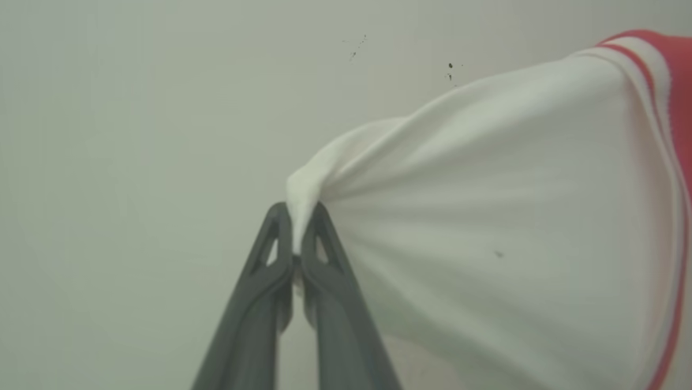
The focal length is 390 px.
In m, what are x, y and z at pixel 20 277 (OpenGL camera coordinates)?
(-0.301, -0.077, -0.329)

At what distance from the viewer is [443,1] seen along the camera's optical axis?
16.11 inches

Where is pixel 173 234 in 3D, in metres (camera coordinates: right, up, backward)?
(-0.158, -0.036, -0.342)

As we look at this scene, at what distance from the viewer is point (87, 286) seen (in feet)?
1.097

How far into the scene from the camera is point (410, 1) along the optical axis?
39.7 centimetres

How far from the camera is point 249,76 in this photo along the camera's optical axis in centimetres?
35.1

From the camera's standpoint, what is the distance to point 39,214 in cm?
33.1

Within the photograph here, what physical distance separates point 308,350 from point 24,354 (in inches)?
10.42

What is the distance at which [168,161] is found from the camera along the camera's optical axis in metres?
0.343

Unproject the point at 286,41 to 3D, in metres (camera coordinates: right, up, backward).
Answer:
(-0.057, 0.145, -0.357)

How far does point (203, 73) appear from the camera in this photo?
1.138 ft

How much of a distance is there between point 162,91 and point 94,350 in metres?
0.248

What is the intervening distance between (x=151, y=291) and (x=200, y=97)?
0.184 metres

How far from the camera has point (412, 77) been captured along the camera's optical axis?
0.383 meters

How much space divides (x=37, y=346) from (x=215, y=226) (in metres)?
0.201

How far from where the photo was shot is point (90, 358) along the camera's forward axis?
335 mm

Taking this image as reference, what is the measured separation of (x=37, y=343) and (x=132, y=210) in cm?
15.3
